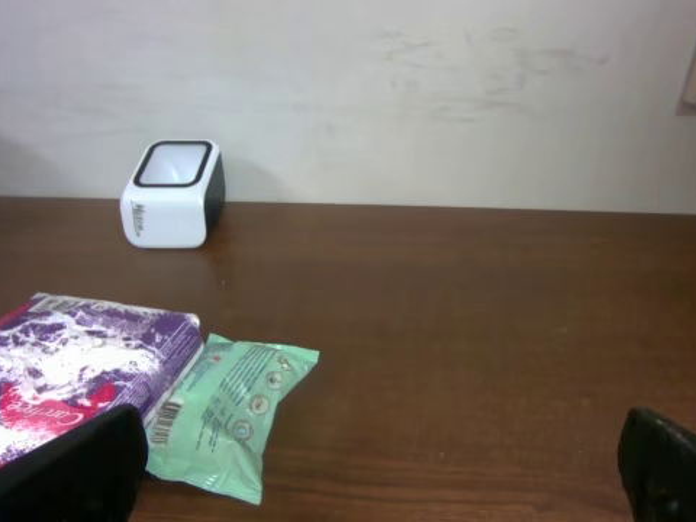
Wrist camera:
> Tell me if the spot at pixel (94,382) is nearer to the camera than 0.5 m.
yes
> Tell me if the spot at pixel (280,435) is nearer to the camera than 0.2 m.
no
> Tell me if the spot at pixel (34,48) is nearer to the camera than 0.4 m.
no
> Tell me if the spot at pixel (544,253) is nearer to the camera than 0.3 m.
no
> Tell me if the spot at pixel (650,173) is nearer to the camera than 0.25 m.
no
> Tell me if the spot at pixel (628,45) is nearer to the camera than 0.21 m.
no
